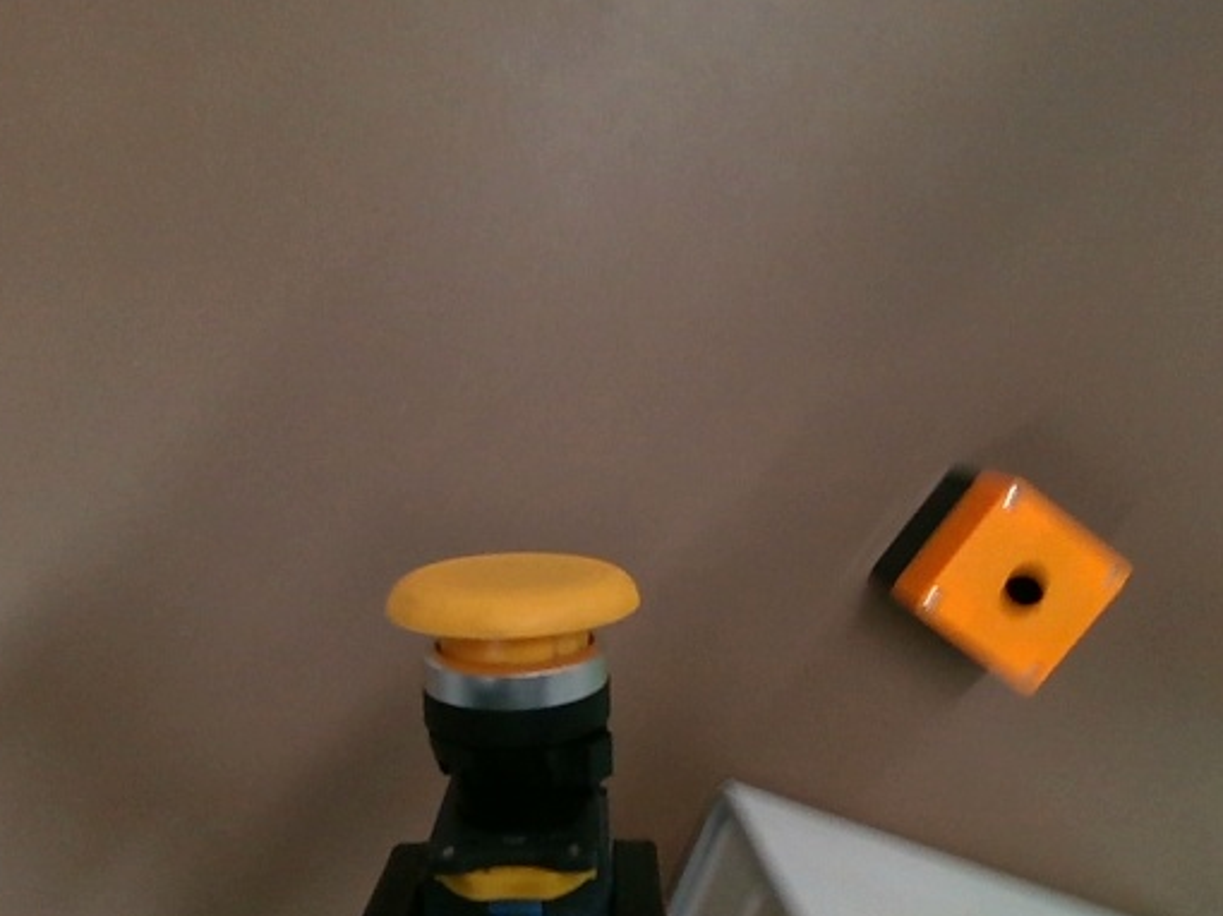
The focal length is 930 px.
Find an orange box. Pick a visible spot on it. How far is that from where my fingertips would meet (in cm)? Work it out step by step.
Where the fingertips would meet: at (522, 890), depth ~ 16.4 cm
Orange box: at (991, 562), depth ~ 42.9 cm
Forward = object depth - fingertip depth = 42.9 - 16.4 = 26.5 cm
Right of the fingertips ~ 20.0 cm
Down from the fingertips ~ -5.5 cm
Distance = sqrt(forward**2 + right**2 + down**2) = sqrt(26.5**2 + 20.0**2 + (-5.5)**2) = 33.7 cm
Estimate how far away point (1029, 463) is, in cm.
48.0
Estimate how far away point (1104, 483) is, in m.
0.485
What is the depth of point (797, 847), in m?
0.454
